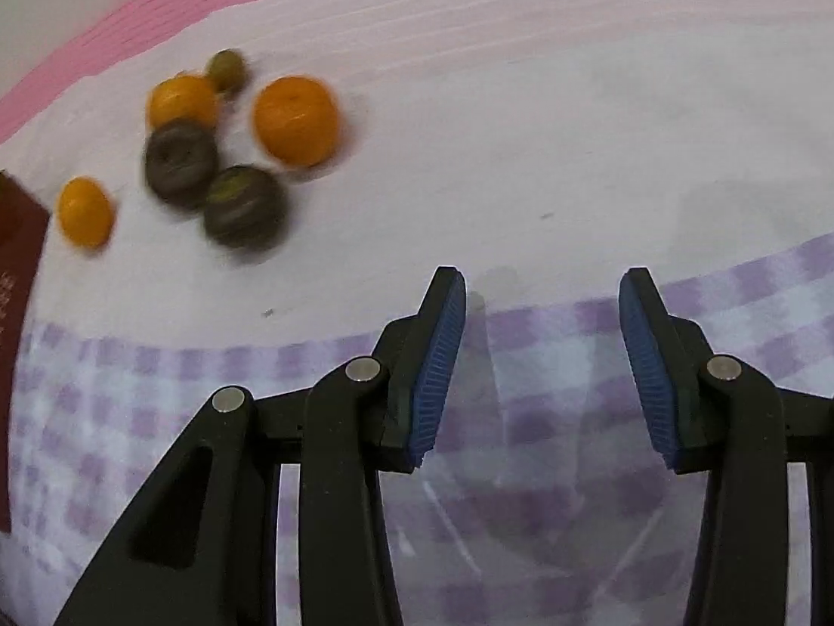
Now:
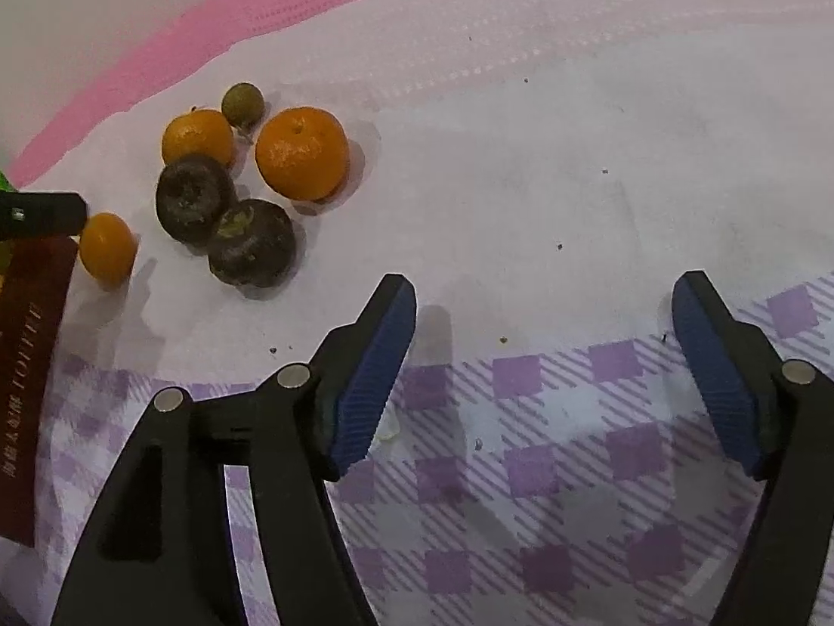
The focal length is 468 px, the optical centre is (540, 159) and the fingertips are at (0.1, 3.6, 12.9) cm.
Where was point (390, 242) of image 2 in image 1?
[385, 208]
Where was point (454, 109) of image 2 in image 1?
[447, 84]
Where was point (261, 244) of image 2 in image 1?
[256, 209]
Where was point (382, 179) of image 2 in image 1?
[377, 148]
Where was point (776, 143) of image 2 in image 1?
[746, 132]
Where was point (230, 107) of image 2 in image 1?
[215, 73]
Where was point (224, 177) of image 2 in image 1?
[211, 142]
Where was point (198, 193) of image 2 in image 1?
[185, 158]
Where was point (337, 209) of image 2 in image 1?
[330, 175]
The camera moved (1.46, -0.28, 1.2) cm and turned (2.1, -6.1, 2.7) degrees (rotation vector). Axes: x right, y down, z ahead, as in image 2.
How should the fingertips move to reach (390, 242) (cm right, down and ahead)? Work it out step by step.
In image 1: (385, 208)
Lens distortion: small
Corrected for the turn = (385, 208) rotated by (-2.1, 6.1, -2.7) degrees = (441, 230)
Disparity in x = 441 - 390 = 51 px
Pixels from centre = 441 - 540 = -99 px
Depth = (focal length * move right - pixels from centre * move ahead) / disparity = (468 * 1.46 - (-99) * 1.2) / 51 = (683.28 - (-118.8)) / 51 = 802.08 / 51 = 15.7 cm
Right of the camera: about -5.3 cm
Down from the camera: about 2.9 cm
From the fingertips = (right, down, depth) - fingertips = (-5.3, 2.9, 15.7) - (0.1, 3.6, 12.9) = (-5.4, -0.7, 2.8) cm
Would closing now pinch that exact spot? no
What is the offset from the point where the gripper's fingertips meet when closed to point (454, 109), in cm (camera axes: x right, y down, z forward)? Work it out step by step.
In image 1: (447, 84)
Lens distortion: small
Corrected for the turn = (447, 84) rotated by (-2.1, 6.1, -2.7) degrees = (495, 106)
Disparity in x = 495 - 454 = 41 px
Pixels from centre = 495 - 540 = -45 px
Depth = (focal length * move right - pixels from centre * move ahead) / disparity = (468 * 1.46 - (-45) * 1.2) / 41 = (683.28 - (-54)) / 41 = 737.28 / 41 = 18.0 cm
Right of the camera = (x - centre x) * depth / focal length = (454 - 540) * 18.0 / 468 = -3.3 cm
Down from the camera = (y - centre y) * depth / focal length = (109 - 159) * 18.0 / 468 = -1.9 cm
From the fingertips = (right, down, depth) - fingertips = (-3.3, -1.9, 18.0) - (0.1, 3.6, 12.9) = (-3.4, -5.5, 5.1) cm
Would closing now pinch that exact spot? no
